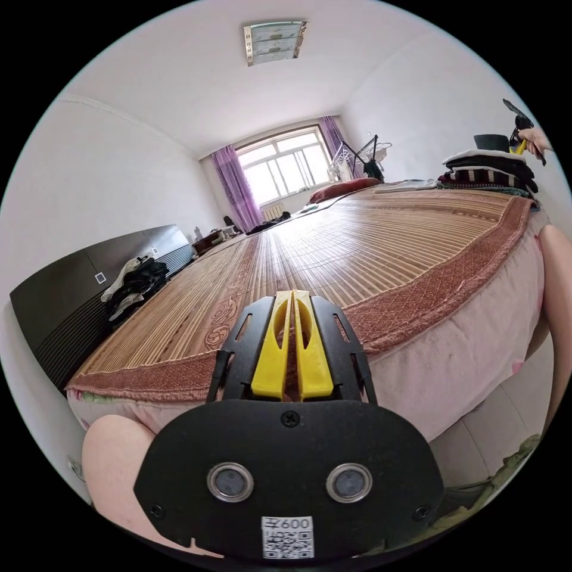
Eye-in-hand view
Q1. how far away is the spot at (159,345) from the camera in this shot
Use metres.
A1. approximately 0.27 m

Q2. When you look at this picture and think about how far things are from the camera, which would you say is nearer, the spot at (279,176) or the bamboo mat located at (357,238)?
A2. the bamboo mat located at (357,238)

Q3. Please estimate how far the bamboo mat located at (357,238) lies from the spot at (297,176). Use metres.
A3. approximately 4.50 m

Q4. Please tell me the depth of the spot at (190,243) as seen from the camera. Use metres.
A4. approximately 2.41 m

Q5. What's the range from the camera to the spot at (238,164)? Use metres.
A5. approximately 3.41 m

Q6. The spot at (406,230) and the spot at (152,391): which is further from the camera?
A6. the spot at (406,230)

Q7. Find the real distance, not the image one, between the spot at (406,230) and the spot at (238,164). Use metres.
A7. approximately 4.62 m

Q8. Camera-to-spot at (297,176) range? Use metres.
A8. approximately 3.81 m

